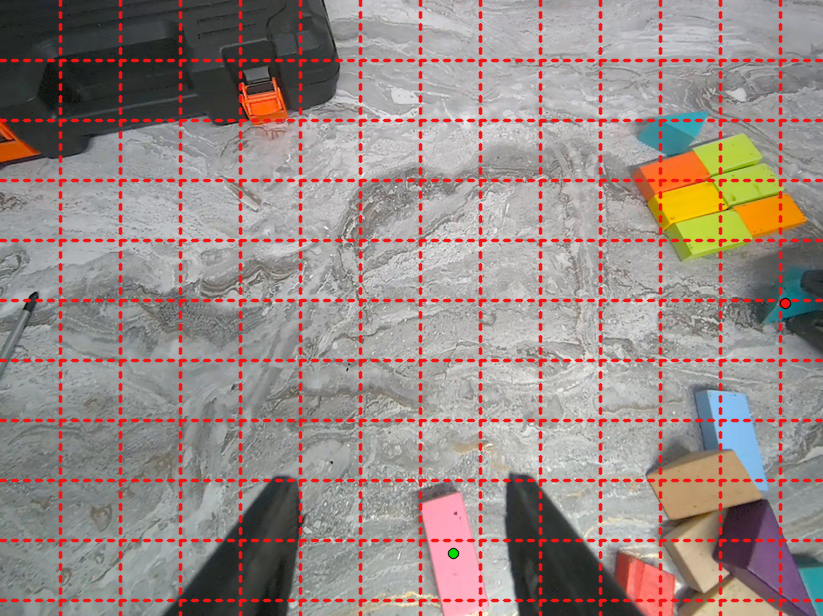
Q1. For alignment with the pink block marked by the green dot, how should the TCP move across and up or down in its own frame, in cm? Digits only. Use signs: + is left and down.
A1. -3.1, +18.4

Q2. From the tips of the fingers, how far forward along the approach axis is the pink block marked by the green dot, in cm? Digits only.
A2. 9.5

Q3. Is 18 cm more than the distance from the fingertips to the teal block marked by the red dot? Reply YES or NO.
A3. NO.

